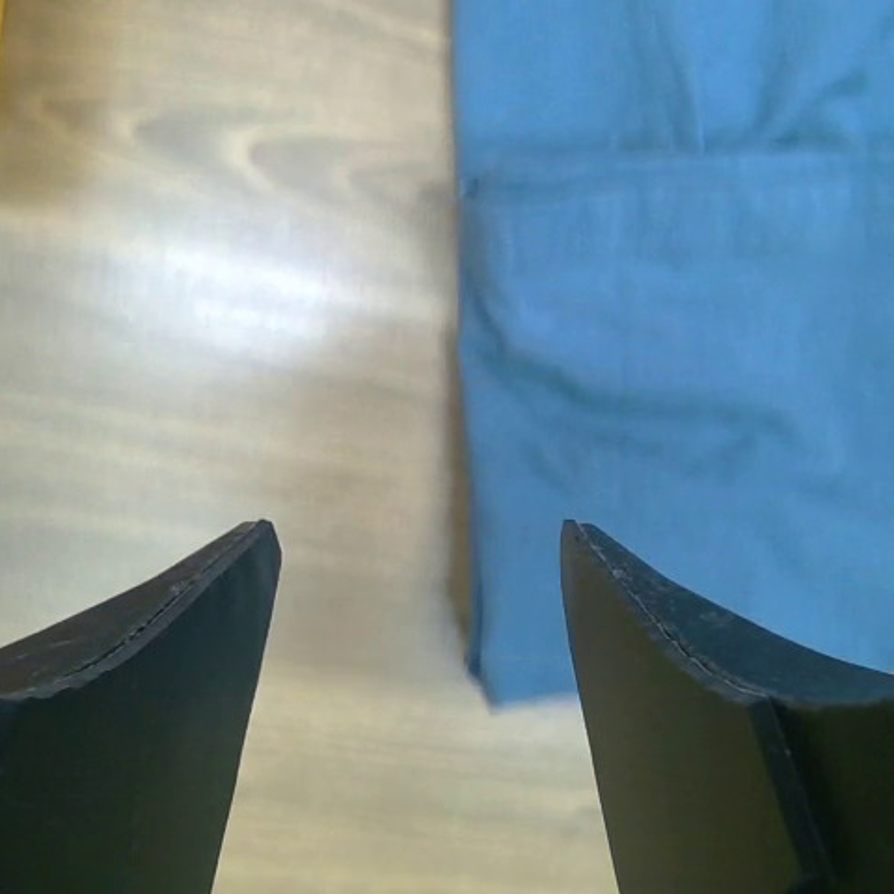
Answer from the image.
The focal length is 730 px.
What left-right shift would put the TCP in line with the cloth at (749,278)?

Right 11.3 cm

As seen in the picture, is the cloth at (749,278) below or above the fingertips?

Above

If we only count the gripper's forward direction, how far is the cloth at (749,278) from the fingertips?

Approximately 12.8 cm

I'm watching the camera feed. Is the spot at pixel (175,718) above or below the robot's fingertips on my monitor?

Below

